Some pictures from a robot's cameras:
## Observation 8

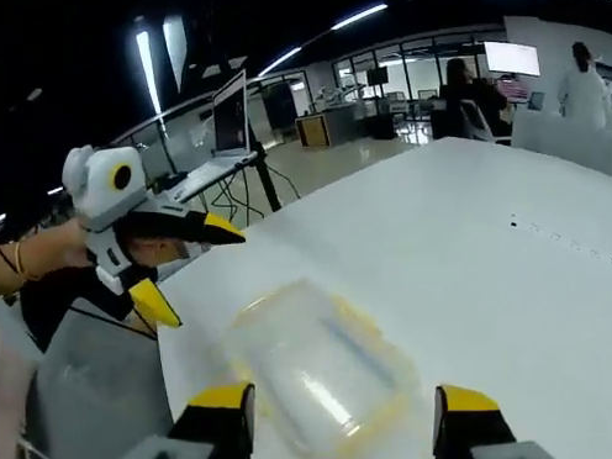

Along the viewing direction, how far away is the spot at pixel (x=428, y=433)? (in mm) 150mm
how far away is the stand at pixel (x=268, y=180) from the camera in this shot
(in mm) 911mm
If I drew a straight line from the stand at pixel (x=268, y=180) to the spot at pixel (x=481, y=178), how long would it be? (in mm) 683mm
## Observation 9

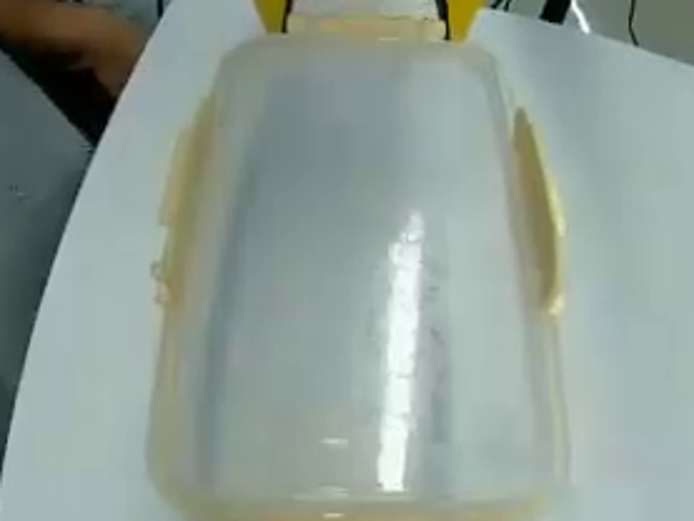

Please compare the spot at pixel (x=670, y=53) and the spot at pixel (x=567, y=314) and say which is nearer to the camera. the spot at pixel (x=567, y=314)
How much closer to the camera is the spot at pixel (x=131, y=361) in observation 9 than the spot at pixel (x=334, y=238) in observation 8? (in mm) 237mm
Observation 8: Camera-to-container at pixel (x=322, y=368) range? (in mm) 249mm
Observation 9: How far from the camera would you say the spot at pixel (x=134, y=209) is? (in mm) 282mm
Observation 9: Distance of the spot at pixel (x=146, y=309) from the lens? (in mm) 252mm
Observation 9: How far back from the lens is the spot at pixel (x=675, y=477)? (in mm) 226mm
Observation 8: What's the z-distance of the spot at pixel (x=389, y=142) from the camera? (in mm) 4075mm
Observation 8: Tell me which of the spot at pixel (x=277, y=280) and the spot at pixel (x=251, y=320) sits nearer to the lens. the spot at pixel (x=251, y=320)
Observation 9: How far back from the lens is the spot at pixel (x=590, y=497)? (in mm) 220mm
